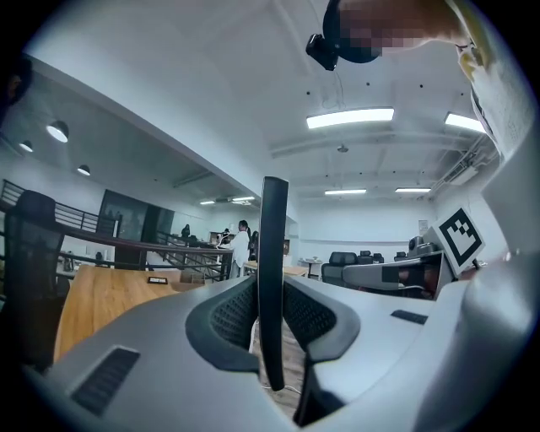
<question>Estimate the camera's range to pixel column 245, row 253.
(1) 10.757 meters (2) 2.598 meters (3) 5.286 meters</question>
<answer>(2)</answer>
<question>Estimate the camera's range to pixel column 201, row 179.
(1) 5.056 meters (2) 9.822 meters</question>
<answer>(1)</answer>
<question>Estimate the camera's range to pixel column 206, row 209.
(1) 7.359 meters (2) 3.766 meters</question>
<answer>(1)</answer>
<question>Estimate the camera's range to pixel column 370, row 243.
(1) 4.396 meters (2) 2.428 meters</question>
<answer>(1)</answer>
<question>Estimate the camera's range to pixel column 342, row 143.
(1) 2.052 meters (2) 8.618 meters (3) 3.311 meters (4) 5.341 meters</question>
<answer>(1)</answer>
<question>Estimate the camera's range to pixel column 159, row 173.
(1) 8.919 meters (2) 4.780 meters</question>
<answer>(2)</answer>
